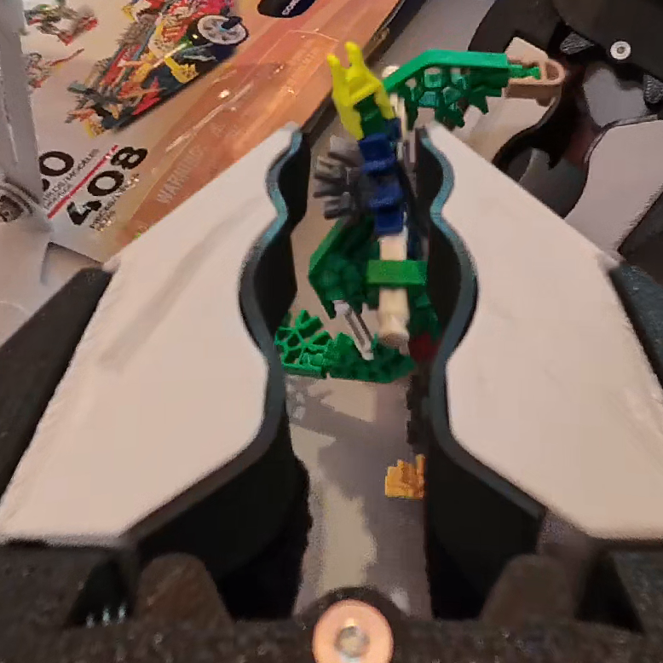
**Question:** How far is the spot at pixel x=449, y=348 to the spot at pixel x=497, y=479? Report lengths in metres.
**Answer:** Approximately 0.028 m

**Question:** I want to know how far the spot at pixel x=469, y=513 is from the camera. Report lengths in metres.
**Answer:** Approximately 0.075 m

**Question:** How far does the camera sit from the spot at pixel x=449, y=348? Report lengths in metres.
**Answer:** Approximately 0.095 m

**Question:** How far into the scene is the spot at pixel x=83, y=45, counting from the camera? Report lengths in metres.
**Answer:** Approximately 0.372 m

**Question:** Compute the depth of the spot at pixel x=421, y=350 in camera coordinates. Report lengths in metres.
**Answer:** Approximately 0.161 m

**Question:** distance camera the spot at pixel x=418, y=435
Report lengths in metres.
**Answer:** Approximately 0.222 m

